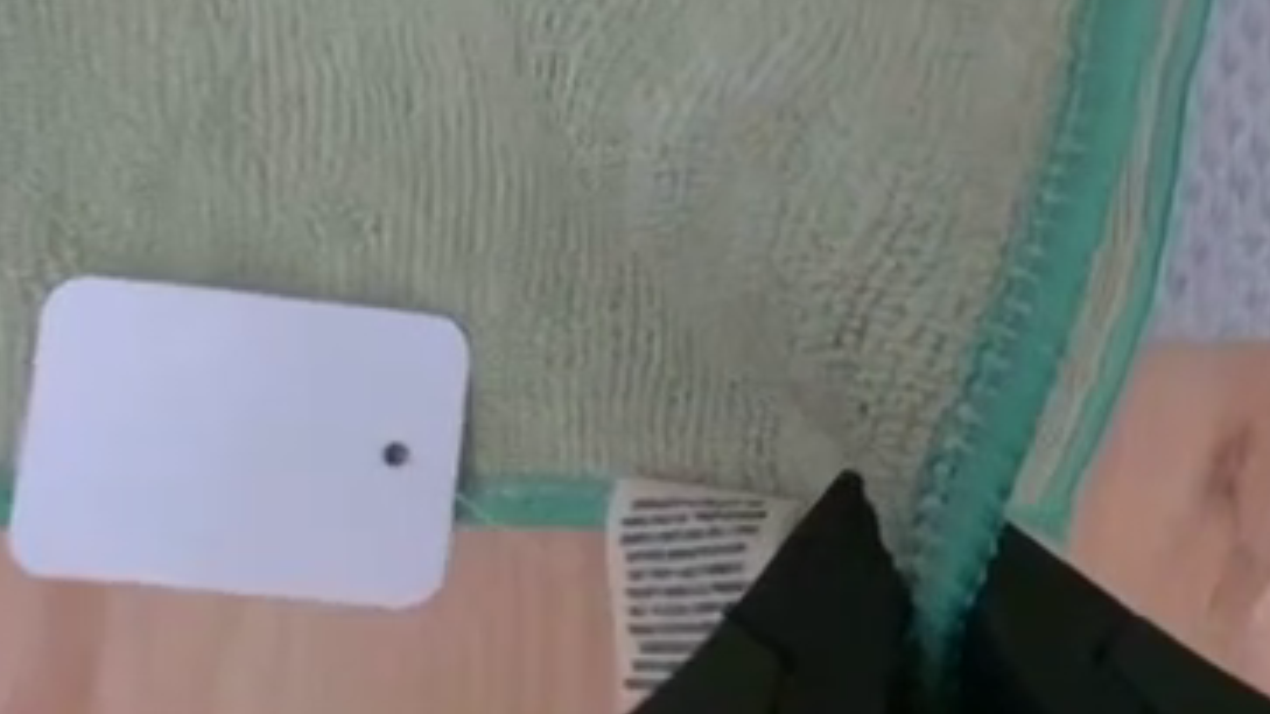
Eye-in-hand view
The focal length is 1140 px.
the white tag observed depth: 156 millimeters.
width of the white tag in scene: 56 millimeters.
